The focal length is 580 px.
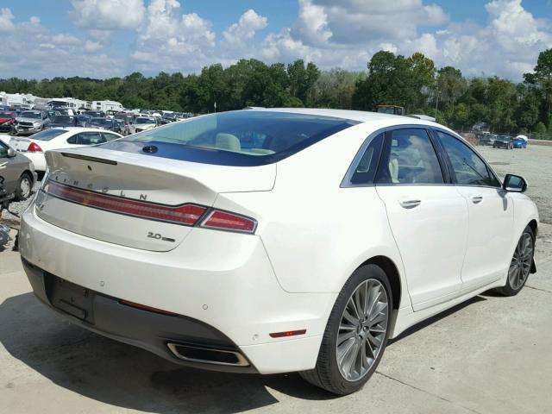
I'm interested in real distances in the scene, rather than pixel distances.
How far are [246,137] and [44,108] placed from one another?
74.6 meters

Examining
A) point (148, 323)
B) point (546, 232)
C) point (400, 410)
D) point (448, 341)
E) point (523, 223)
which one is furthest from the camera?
point (546, 232)

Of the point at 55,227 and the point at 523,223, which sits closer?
the point at 55,227

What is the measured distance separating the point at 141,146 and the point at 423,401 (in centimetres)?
230

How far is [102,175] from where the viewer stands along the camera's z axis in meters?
3.08

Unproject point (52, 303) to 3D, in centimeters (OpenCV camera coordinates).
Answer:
(-126, 54, 325)

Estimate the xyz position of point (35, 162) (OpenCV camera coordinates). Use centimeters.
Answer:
(-641, -118, 1541)

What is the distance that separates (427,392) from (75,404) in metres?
2.07

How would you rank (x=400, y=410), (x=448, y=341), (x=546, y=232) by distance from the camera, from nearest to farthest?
(x=400, y=410) < (x=448, y=341) < (x=546, y=232)

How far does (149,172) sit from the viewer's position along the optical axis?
289cm

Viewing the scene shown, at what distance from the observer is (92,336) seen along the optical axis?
13.5 ft

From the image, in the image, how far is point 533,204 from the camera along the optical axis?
19.1 feet

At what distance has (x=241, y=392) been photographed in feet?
11.1

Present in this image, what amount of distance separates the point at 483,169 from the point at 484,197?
15.5 inches

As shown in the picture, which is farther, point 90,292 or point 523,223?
point 523,223

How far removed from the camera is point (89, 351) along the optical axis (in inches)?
152

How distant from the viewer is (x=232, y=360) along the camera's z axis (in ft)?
9.38

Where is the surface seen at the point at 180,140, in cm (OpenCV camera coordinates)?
(-62, -44, 376)

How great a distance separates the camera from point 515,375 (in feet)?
12.9

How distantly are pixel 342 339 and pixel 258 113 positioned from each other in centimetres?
188

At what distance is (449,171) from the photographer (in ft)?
14.5

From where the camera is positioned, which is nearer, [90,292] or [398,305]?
[90,292]

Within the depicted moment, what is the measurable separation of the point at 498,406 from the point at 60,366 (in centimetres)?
270
